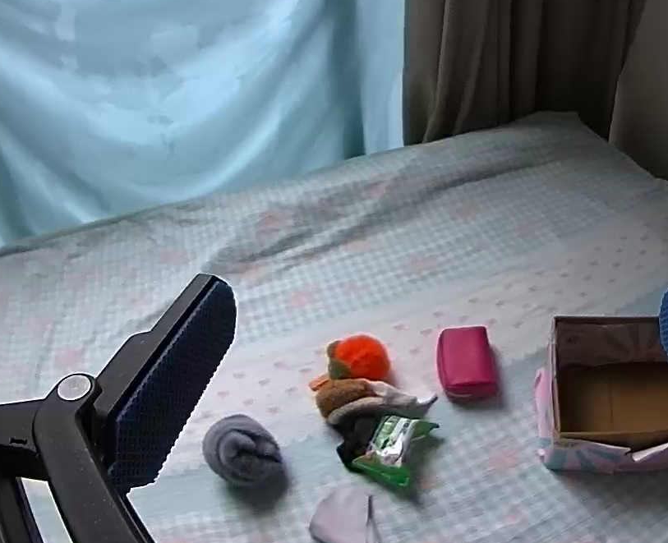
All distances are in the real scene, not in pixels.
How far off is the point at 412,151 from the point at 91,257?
678mm

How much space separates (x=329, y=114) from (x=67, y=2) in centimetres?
69.0

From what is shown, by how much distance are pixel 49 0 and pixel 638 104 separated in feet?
4.619

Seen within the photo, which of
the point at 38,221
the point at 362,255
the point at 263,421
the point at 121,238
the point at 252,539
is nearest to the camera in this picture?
the point at 252,539

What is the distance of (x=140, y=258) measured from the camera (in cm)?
90.0

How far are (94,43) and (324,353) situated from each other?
80.3 centimetres

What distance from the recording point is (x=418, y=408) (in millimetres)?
642

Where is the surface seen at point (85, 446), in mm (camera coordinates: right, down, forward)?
(-41, 30, 71)

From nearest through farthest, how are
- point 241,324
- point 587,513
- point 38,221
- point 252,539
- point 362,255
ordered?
point 587,513, point 252,539, point 241,324, point 362,255, point 38,221

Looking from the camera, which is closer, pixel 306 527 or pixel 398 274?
pixel 306 527

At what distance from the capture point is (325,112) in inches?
47.16

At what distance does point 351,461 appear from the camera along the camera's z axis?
59.6 centimetres

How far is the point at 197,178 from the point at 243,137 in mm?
159

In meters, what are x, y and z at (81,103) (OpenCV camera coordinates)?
(-0.594, -0.333, 1.014)

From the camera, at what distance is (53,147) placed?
1054 millimetres

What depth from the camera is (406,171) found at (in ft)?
3.077

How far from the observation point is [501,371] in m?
0.671

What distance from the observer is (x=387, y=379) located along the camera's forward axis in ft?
2.251

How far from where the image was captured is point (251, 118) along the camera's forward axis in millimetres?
1161

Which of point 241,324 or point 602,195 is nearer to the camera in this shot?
point 241,324

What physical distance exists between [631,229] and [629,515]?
0.541 meters

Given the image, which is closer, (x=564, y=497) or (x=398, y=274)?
(x=564, y=497)

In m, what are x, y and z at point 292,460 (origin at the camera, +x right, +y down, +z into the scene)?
(-0.062, 0.243, 0.618)
